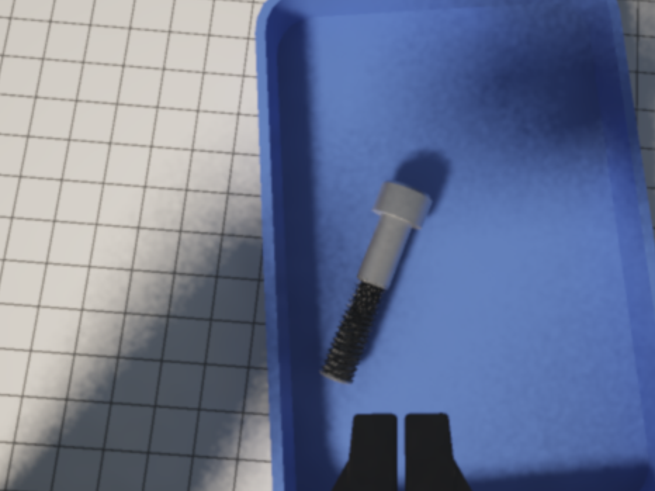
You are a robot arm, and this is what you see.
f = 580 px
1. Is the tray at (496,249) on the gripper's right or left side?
right
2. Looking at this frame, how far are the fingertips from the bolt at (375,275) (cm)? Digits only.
6.9
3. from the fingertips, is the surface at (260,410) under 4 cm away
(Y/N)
N
